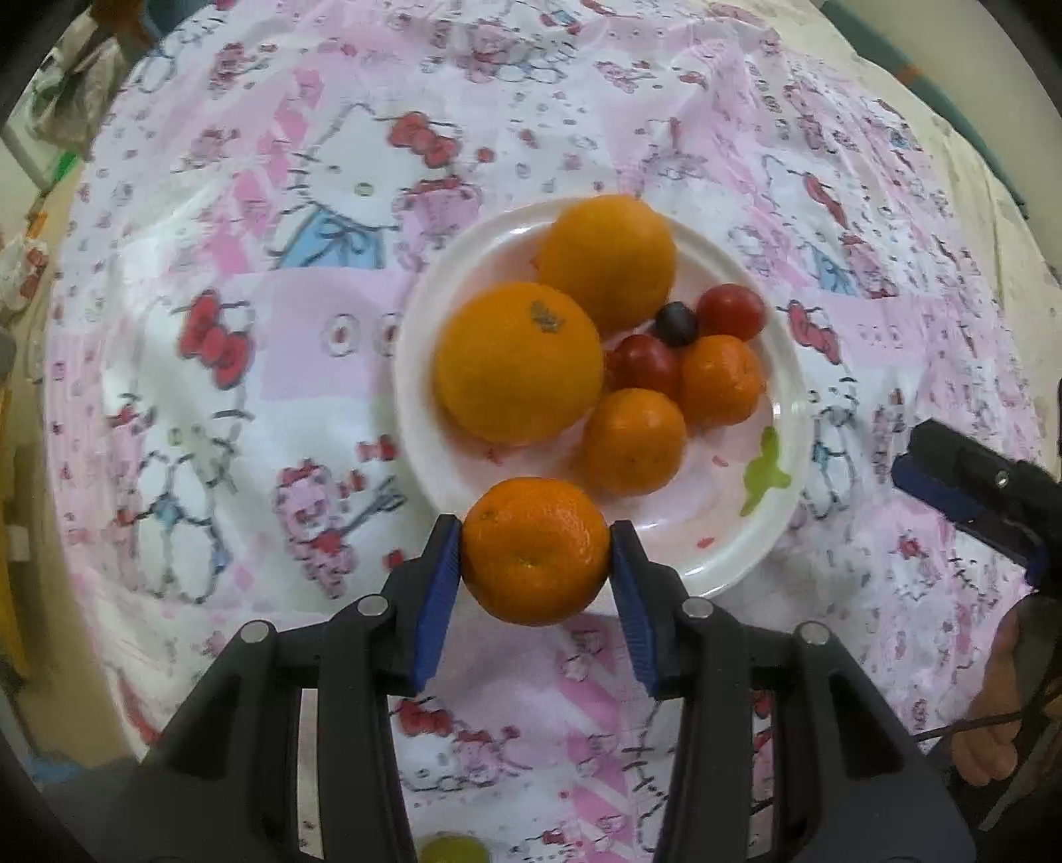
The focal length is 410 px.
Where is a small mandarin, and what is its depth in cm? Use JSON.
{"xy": [634, 442], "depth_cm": 14.5}
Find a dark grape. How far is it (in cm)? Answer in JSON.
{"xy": [676, 324], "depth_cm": 18.8}
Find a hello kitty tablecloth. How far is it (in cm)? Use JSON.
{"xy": [200, 372], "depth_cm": 12.9}
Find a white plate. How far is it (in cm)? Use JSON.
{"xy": [425, 439], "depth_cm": 14.5}
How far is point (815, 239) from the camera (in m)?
0.233
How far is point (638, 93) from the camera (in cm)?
22.8
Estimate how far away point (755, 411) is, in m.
0.191
